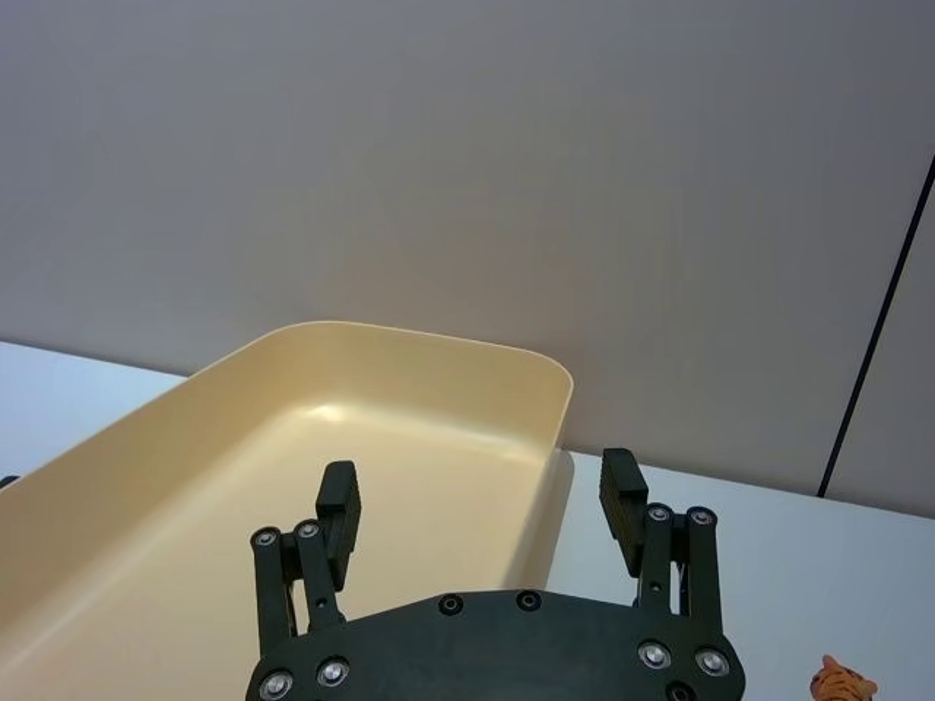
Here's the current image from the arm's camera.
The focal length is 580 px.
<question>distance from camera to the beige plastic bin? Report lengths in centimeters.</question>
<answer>roughly 34.4 cm</answer>
